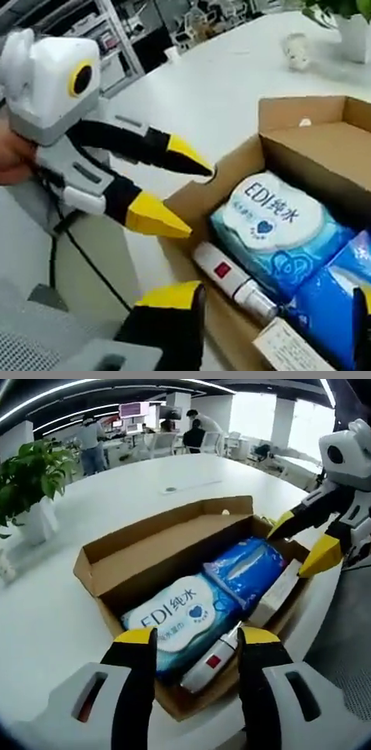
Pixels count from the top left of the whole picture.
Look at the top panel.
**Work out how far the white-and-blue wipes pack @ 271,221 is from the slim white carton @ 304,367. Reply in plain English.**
Going straight from the white-and-blue wipes pack @ 271,221 to the slim white carton @ 304,367 covers 13.0 cm.

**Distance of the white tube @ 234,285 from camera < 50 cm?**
yes

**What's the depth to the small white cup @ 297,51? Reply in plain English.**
Along the camera's viewing axis, the small white cup @ 297,51 is 54.9 cm out.

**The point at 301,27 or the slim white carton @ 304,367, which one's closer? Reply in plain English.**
Comparing how far the slim white carton @ 304,367 and the point at 301,27 are from the camera, the nearer is the slim white carton @ 304,367.

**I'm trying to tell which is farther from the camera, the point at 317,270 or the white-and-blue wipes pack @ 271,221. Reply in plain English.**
Between the white-and-blue wipes pack @ 271,221 and the point at 317,270, the one that lies farther from the camera is the white-and-blue wipes pack @ 271,221.

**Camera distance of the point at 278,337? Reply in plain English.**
In this image, the depth of the point at 278,337 is roughly 15.5 cm.

